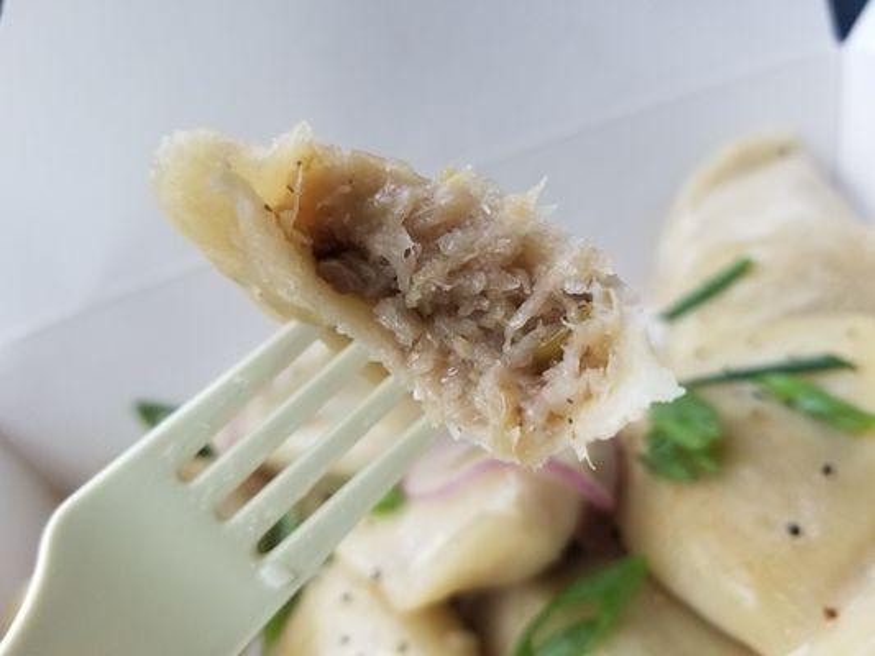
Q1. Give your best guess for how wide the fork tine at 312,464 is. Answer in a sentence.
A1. I'd put it at 0.4 centimetres.

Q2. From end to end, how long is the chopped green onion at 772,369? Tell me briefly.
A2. Best guess, 2.8 centimetres.

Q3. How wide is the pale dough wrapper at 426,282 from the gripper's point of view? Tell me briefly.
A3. Best guess: 2.8 centimetres.

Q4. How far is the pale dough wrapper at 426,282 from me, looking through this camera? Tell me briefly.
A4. Roughly 21.4 centimetres.

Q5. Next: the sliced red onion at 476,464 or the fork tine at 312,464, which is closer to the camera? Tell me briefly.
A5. Going with the fork tine.

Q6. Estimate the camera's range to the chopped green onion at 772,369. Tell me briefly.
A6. About 26.9 centimetres.

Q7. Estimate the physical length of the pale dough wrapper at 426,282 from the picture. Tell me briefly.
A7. around 7.5 centimetres

